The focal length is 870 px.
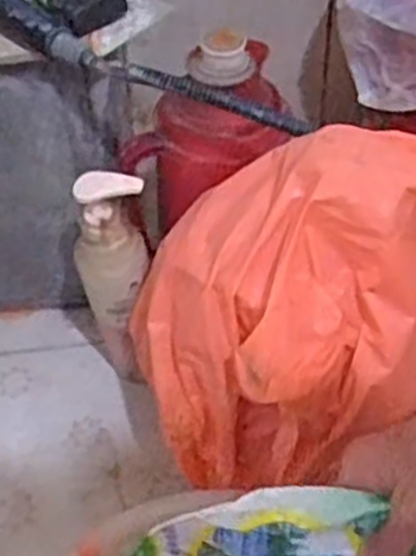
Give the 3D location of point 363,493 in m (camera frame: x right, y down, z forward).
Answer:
(0.078, 0.108, 0.446)

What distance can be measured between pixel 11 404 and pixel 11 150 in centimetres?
26.5

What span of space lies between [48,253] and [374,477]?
1.721 feet

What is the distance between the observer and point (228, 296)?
0.619 m

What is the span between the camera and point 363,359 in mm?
597

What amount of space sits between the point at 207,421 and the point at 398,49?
0.402 metres

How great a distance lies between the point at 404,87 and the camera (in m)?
0.856

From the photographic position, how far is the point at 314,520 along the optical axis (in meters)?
0.444

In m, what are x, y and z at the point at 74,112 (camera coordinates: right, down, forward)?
(-0.115, -0.143, 0.751)

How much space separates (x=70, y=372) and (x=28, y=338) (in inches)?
2.54

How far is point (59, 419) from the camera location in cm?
87.1

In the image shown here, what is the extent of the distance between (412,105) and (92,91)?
327mm

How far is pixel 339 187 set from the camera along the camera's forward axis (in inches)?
21.79

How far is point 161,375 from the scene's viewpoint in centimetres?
69.0

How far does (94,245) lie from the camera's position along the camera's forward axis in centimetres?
72.9

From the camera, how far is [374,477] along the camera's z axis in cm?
44.4

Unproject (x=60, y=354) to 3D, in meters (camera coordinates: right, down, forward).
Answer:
(-0.153, 0.079, 0.914)
